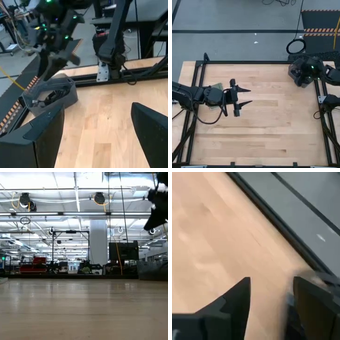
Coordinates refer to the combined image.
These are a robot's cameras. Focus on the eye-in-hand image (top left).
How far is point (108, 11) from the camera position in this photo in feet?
3.344

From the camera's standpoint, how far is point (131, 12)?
957 millimetres

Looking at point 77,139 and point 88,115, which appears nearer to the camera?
point 77,139

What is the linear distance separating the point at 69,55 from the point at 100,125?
25.0 cm

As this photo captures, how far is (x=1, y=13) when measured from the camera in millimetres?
3977

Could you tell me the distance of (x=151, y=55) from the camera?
34.84 inches

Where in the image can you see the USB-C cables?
(49,96)

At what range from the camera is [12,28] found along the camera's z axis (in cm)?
427.4

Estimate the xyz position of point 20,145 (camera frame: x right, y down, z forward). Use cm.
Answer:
(-2.0, 2.0, 4.8)

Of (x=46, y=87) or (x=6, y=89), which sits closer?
(x=46, y=87)

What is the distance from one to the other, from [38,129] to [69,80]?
0.561 m

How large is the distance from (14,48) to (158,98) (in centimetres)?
450.4

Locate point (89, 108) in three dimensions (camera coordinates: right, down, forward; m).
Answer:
(0.022, 0.090, 0.567)

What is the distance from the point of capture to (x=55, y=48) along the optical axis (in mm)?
401

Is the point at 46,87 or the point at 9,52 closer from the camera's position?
the point at 46,87

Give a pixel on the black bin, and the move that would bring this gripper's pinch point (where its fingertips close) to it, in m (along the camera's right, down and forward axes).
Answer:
(66, 98), offset (-0.077, 0.036, 0.473)

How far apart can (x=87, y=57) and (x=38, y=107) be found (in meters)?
2.441

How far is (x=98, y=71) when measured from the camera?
0.720 meters

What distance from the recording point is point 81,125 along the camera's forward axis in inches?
20.03
